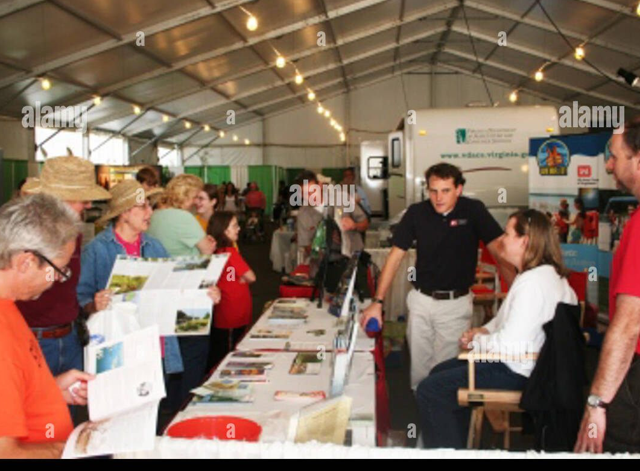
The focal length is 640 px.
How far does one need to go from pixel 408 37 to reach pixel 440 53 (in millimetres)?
4173

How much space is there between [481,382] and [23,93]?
39.1 feet

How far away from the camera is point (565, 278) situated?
3.03m

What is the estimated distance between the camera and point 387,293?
6442mm

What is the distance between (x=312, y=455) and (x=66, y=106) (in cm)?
1393

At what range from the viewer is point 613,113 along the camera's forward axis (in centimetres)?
1930

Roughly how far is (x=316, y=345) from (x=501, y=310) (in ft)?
3.03

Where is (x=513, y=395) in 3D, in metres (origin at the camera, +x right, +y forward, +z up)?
(0.88, 2.93, -0.73)

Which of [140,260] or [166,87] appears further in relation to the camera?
[166,87]

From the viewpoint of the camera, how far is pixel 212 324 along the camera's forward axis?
3.97 metres

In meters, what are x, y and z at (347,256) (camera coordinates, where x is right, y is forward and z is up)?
(0.18, 4.16, -0.14)

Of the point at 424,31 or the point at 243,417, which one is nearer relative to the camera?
the point at 243,417

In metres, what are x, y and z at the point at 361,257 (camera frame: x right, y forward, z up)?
(0.27, 4.11, -0.14)

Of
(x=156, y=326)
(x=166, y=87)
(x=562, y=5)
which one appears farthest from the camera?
(x=166, y=87)

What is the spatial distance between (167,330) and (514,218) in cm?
166

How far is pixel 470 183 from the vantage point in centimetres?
791

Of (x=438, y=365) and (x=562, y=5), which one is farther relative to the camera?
(x=562, y=5)

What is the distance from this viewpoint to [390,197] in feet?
38.6

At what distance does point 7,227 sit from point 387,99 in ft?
74.7

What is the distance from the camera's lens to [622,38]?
42.1 feet

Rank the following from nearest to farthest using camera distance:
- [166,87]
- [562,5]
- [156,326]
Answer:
[156,326]
[562,5]
[166,87]

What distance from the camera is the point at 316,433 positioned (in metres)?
1.73

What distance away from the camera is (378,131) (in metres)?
23.6
